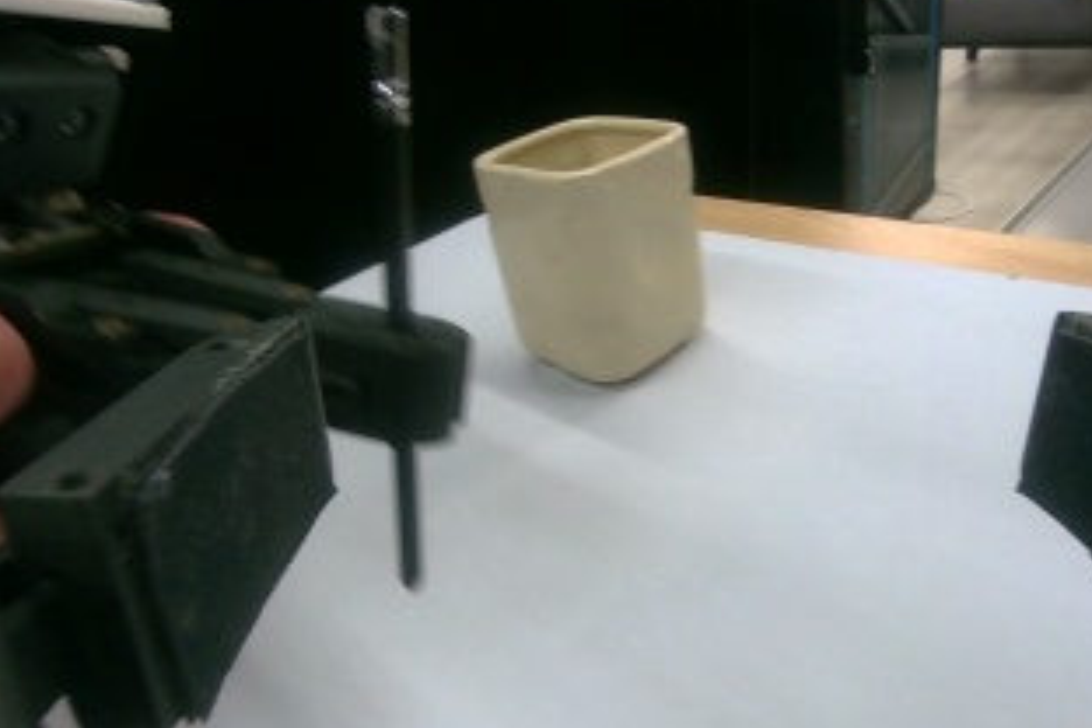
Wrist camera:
[request] how far away is the beige cup located at 582,183 from the camera in this shot
(in cm) No need to be exact. Format: JSON
[reply] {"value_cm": 31}
[request] What's the actual width across the beige cup located at 582,183 in cm? No need to be exact. Format: JSON
[reply] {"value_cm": 10}
[request] Tell me how long the beige cup located at 582,183 is, end to end. (in cm) No need to be exact. Format: JSON
[reply] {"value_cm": 14}
